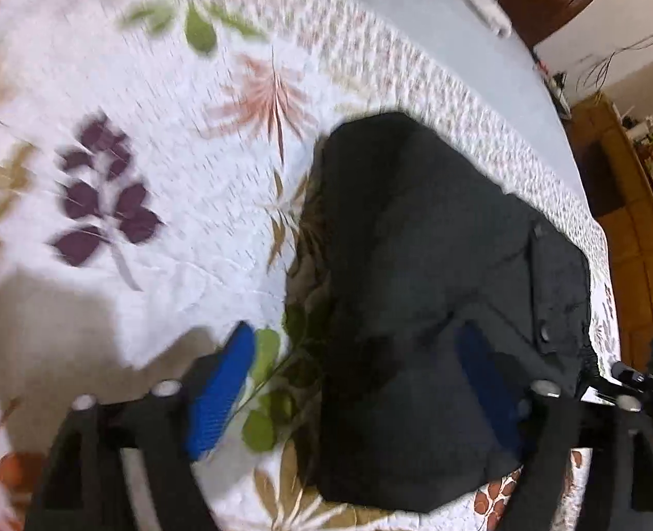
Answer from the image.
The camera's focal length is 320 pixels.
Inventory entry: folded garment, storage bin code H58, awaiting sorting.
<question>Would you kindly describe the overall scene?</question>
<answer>A folded dark garment lies on a white cloth printed with leaves in green, purple, orange and brown. Black gripper parts with blue pads reach in from the bottom of the view. Brown wooden furniture and some thin wires can be seen in the upper right.</answer>
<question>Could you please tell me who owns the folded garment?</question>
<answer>I'm afraid the photo can't tell me who owns it.</answer>
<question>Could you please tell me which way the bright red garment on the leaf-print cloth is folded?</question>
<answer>The folded garment on the cloth is black rather than bright red.</answer>
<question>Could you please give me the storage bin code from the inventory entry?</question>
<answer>The storage bin code is H58.</answer>
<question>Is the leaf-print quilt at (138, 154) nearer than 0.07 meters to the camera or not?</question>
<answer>Nope</answer>
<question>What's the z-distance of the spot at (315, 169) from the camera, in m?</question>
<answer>Roughly 0.223 meters from the viewpoint.</answer>
